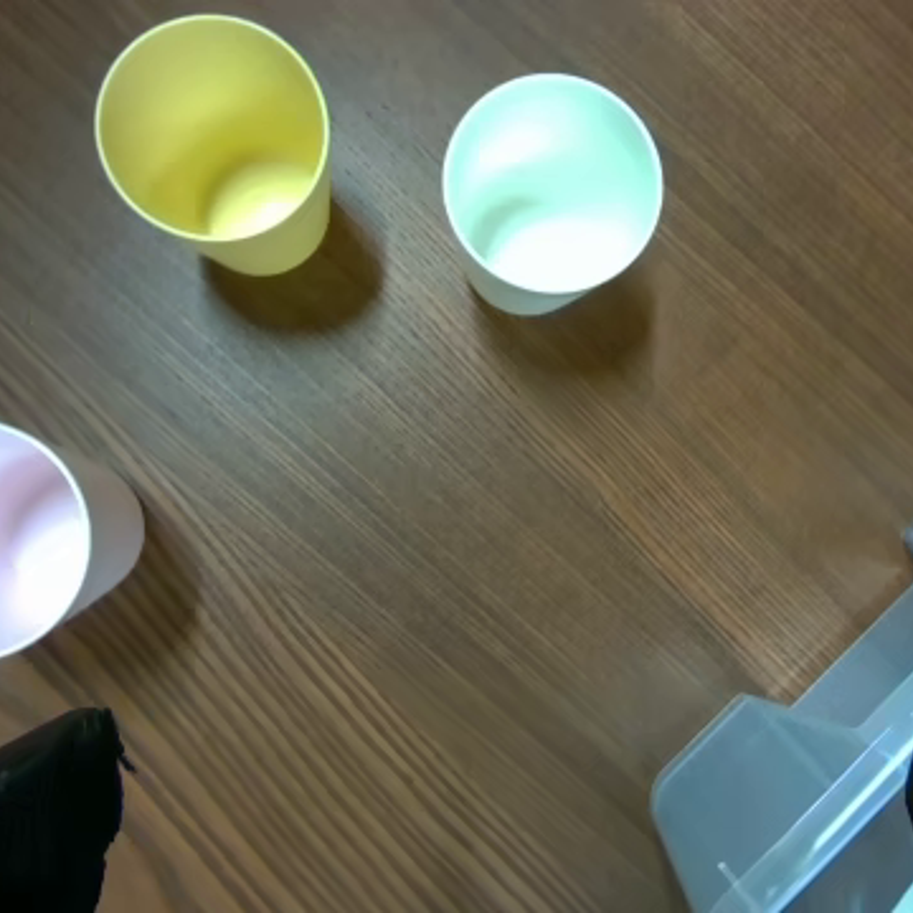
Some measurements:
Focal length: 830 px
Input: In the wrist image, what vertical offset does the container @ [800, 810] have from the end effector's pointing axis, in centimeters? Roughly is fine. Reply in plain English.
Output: In the wrist view, the vertical jog that puts the tool tip in line with the container @ [800, 810] is 13 cm down.
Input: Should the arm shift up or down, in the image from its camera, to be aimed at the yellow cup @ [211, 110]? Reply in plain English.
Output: Per the wrist feed, pointing the jaws at the yellow cup @ [211, 110] needs a move up.
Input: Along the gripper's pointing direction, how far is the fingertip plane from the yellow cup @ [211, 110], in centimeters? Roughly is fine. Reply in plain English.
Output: Along the tool axis, the yellow cup @ [211, 110] sits beyond the tool tip by 28 cm.
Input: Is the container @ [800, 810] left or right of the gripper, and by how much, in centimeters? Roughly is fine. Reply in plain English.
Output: With respect to the gripper tips, the lateral displacement of the container @ [800, 810] is 8 cm to the right.
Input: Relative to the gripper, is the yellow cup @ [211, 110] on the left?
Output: Yes
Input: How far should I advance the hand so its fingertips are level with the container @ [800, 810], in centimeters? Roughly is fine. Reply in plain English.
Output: In the gripper's forward direction, the gap from the tips to the container @ [800, 810] measures 10 cm.
